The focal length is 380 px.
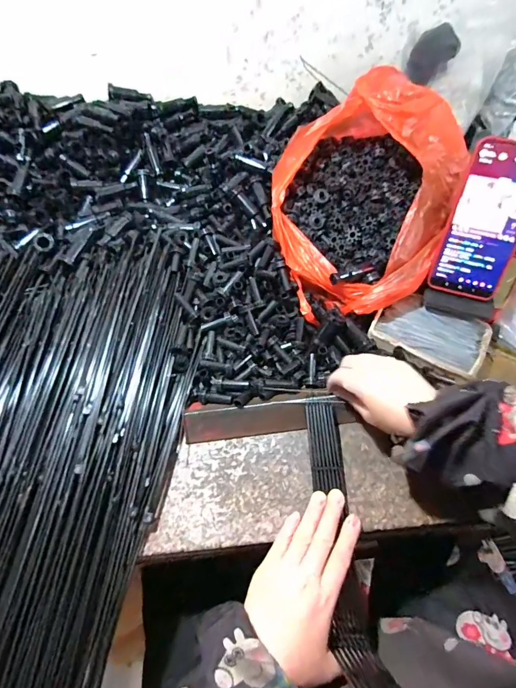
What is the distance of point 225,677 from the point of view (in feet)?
0.94

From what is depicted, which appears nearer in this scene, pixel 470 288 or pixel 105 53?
pixel 470 288

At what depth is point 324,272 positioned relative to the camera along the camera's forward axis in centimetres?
45.4

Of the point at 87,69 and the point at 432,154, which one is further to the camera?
the point at 87,69

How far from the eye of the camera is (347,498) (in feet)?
1.31

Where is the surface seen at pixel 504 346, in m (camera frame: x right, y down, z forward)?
(0.310, 0.003, 0.474)

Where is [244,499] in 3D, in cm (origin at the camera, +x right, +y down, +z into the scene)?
(-1.4, 16.1, 40.3)

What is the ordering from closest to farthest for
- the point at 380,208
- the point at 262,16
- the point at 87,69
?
the point at 380,208 < the point at 262,16 < the point at 87,69

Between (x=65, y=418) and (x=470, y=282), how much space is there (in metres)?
0.48

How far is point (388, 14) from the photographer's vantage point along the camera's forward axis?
1.859 ft

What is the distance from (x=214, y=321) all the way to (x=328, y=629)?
12.66 inches

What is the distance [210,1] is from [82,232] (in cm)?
38.5

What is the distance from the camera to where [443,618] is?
0.47 meters

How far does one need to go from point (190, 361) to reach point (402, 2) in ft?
2.01

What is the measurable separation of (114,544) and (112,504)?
35 mm

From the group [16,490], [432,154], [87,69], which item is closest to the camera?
[16,490]

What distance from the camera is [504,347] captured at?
476 millimetres

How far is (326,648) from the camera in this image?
31.6 centimetres

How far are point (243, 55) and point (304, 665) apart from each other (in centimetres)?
77.2

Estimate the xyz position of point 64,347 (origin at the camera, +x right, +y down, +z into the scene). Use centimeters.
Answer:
(-22.4, 0.4, 45.2)

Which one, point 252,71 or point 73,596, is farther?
point 252,71

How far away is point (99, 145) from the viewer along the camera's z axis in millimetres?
605

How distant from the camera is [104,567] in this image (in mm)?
361
